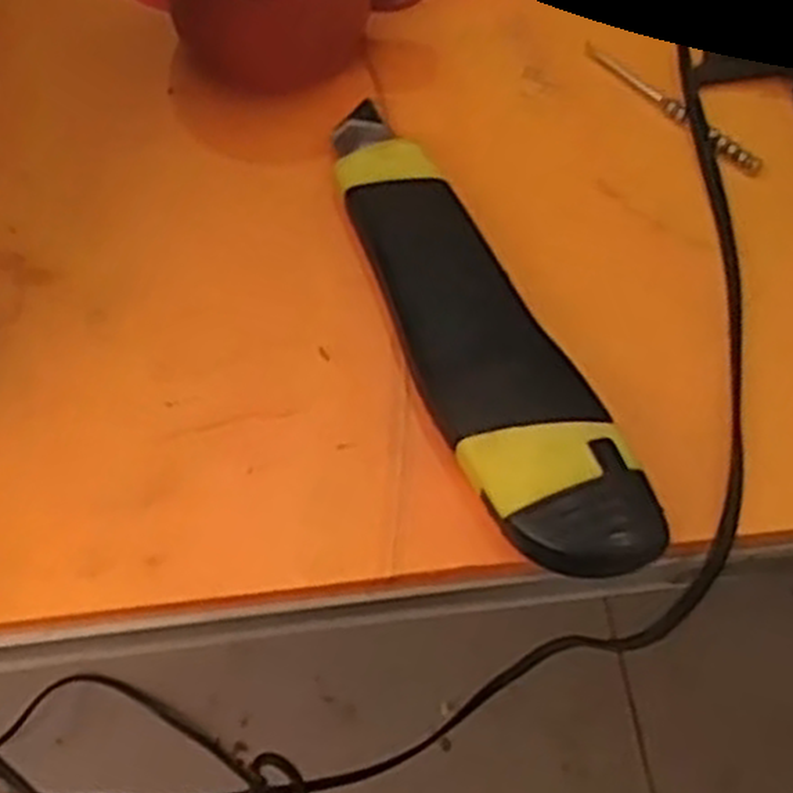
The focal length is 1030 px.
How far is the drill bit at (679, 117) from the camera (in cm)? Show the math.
Edge pixels: (587, 47), (759, 172)
True span parallel to the image plane ~ 6.7 cm
Span in pixels = sqrt((759 - 587)**2 + (172 - 47)**2) = 213 px
Depth = focal length * true span / span in pixels = 1030 * 6.7 / 213 = 32.4 cm
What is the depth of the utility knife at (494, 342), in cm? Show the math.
Edge pixels: (332, 132), (626, 572)
True span parallel to the image plane ~ 14.6 cm
Span in pixels = sqrt((626 - 332)**2 + (572 - 132)**2) = 529 px
Depth = focal length * true span / span in pixels = 1030 * 14.6 / 529 = 28.4 cm
